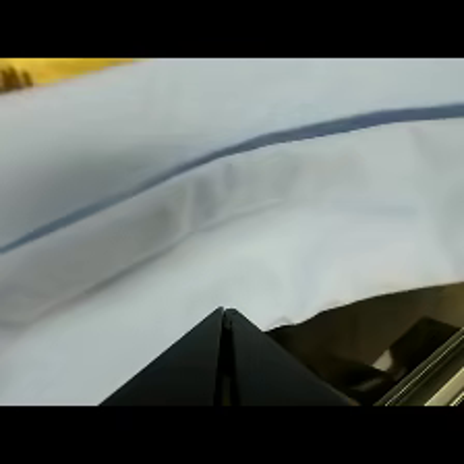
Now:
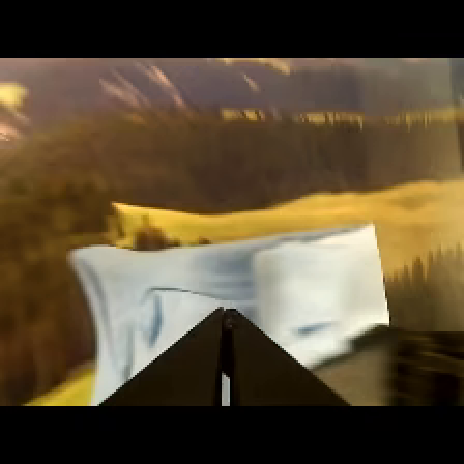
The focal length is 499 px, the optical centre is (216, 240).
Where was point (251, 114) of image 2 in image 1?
out of view
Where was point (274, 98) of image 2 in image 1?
out of view
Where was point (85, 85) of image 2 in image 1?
out of view
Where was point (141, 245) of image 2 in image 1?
out of view
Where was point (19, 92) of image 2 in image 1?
out of view
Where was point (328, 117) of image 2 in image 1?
out of view
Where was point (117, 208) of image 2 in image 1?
out of view
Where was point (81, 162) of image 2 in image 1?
out of view
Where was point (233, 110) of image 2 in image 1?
out of view
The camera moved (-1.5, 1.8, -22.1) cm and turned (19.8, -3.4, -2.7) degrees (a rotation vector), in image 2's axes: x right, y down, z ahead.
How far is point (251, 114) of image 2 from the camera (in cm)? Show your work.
Match in image 1: out of view, so can't triangulate
Depth: about 49.2 cm
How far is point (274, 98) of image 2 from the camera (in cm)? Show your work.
Match in image 1: out of view, so can't triangulate
Depth: about 50.8 cm
